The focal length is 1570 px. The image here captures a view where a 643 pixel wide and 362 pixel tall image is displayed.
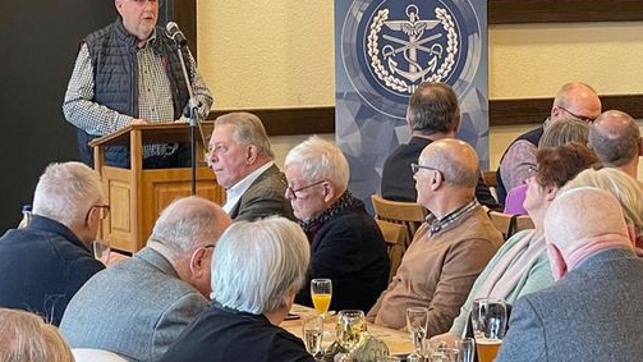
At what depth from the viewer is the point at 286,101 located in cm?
898

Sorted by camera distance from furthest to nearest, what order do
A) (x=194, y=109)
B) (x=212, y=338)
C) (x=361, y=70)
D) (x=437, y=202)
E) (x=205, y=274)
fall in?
(x=361, y=70) > (x=194, y=109) > (x=437, y=202) > (x=205, y=274) > (x=212, y=338)

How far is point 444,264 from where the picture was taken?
5.07 meters

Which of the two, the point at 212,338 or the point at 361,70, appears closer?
the point at 212,338

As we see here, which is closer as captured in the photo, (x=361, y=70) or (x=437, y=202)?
(x=437, y=202)

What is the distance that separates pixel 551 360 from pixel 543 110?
252 inches

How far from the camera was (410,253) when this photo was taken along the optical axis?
5268 millimetres

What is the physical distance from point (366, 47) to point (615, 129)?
3.04 metres

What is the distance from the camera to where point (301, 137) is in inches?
355

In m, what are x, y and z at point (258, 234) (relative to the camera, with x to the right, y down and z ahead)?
(-0.14, 0.12, 3.47)

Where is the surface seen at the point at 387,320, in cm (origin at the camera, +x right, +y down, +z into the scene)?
(22, 47, 528)

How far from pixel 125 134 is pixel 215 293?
11.4ft

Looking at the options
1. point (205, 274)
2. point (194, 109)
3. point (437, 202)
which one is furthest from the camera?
point (194, 109)

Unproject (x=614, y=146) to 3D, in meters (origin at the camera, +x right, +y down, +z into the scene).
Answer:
(1.09, -0.13, 5.81)

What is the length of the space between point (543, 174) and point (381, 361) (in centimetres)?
97

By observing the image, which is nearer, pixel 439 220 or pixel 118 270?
pixel 118 270

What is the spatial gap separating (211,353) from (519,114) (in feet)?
20.5

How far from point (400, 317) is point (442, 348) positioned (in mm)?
1569

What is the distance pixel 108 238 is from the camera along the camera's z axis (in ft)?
23.1

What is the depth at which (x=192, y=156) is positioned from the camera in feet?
21.9

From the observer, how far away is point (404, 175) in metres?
7.02

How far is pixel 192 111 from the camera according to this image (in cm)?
650

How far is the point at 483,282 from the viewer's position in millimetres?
4677
